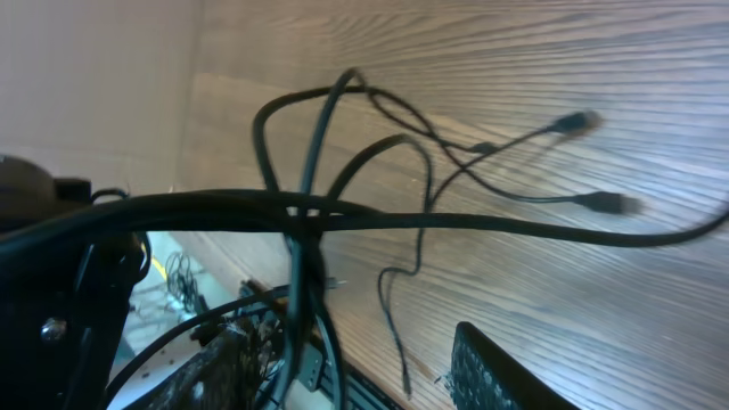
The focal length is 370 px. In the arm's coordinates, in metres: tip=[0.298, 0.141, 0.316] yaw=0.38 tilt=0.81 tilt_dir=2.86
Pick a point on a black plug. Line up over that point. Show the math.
Black plug: pixel (608, 203)
Spot straight below the gripper: (585, 250)
Offset right in the image ≈ 0.019 m
Offset up in the image ≈ 0.044 m
Image right, in the arm's axes = (cos(yaw), sin(yaw)) = (cos(0.38), sin(0.38)) = (0.929, 0.371)
Image up, in the arm's axes = (-sin(yaw), cos(yaw)) = (-0.371, 0.929)
Move = offset right * image right + offset up * image up = 0.019 * (0.929, 0.371) + 0.044 * (-0.371, 0.929) = (0.001, 0.048) m
Target = tip + move = (0.298, 0.141) + (0.001, 0.048) = (0.299, 0.189) m
Length of the move = sqrt(0.001^2 + 0.048^2) = 0.048 m
Already lined up (within 0.02 m)? 0.048 >= 0.02, so no
